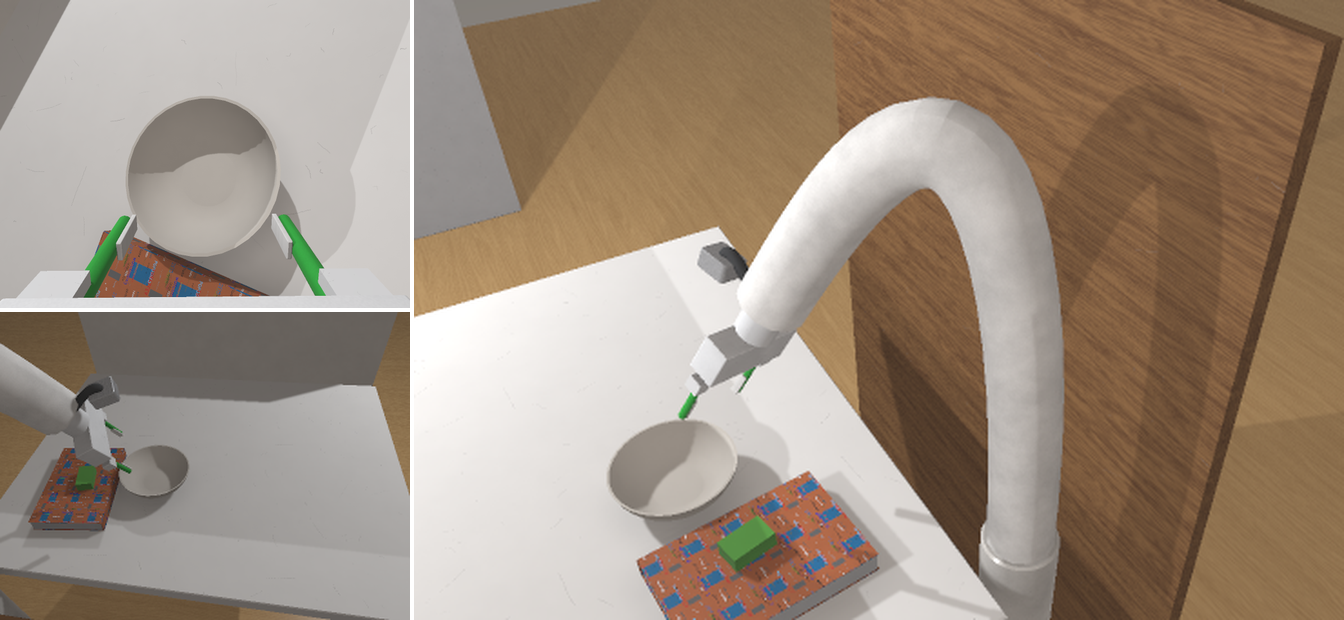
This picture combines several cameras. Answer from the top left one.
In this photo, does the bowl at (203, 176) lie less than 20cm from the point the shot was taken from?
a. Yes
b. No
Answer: b. No
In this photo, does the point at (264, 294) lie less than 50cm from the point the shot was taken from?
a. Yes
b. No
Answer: a. Yes
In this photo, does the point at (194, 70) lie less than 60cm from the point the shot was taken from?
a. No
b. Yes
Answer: b. Yes
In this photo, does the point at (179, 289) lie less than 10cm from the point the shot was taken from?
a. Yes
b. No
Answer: b. No
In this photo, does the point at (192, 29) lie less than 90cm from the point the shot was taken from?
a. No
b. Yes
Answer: b. Yes
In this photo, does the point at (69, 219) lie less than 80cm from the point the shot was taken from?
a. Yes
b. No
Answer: a. Yes
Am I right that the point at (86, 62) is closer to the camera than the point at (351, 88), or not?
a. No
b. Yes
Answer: a. No
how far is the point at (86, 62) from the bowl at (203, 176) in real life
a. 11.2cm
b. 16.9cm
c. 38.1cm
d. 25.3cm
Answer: d. 25.3cm
